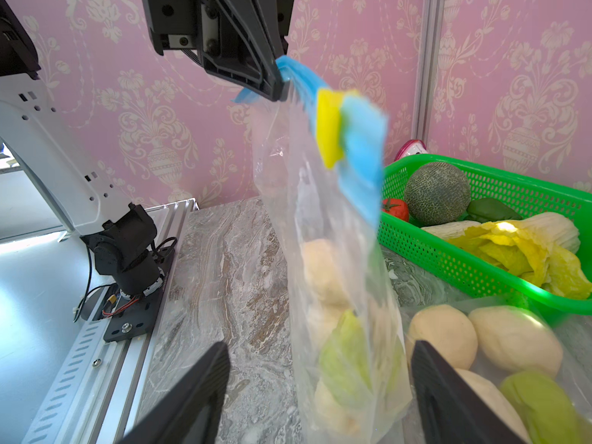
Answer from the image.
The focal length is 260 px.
Input: Would a gripper entering from the right border of the photo reach the red tomato at [393, 205] sooner than one entering from the left border?
Output: Yes.
Input: Someone sees this photo reflected in a mirror. Which half, left or right, should they look at to find the melon?
Output: Left.
Input: If I crop the image to keep only what lies left of the gripper, will the melon still be in the crop?
Output: No.
